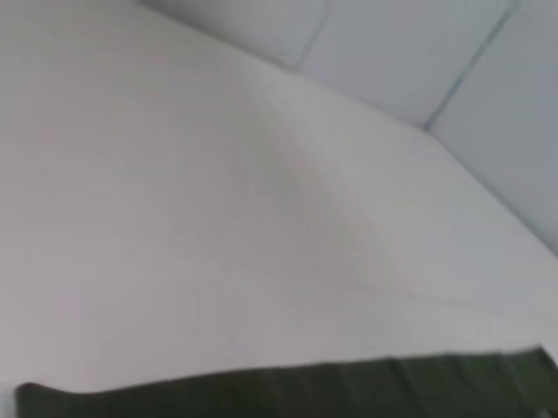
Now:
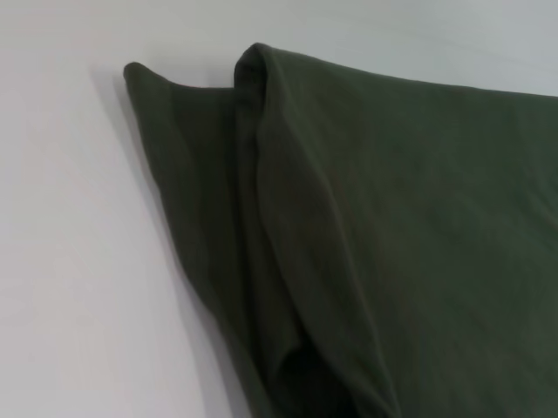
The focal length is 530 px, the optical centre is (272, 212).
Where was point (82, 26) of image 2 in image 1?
out of view
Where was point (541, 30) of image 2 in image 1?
[450, 262]
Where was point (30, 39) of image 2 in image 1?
out of view
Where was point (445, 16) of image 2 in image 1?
[358, 257]
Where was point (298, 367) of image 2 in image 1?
out of view
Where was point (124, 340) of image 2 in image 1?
out of view
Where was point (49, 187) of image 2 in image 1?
out of view
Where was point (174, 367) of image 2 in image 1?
out of view
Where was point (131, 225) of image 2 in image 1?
out of view
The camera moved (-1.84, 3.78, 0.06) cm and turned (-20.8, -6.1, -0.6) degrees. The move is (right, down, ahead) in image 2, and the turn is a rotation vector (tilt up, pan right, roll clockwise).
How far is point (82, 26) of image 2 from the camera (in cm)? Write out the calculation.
In image 1: out of view, so can't triangulate
Depth: about 26.3 cm
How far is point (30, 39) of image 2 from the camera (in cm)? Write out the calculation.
In image 1: out of view, so can't triangulate
Depth: about 24.3 cm
